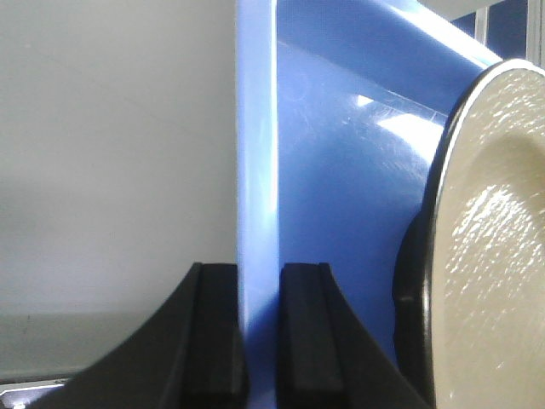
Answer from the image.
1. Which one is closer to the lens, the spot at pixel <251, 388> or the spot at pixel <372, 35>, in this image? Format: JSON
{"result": "spot at pixel <251, 388>"}
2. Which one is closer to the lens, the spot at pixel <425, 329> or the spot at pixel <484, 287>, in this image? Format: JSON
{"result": "spot at pixel <425, 329>"}
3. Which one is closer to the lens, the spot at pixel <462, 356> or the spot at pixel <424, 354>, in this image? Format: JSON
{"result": "spot at pixel <424, 354>"}
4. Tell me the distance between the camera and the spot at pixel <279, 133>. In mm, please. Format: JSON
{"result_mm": 176}
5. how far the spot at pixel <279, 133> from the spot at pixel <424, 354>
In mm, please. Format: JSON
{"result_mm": 98}
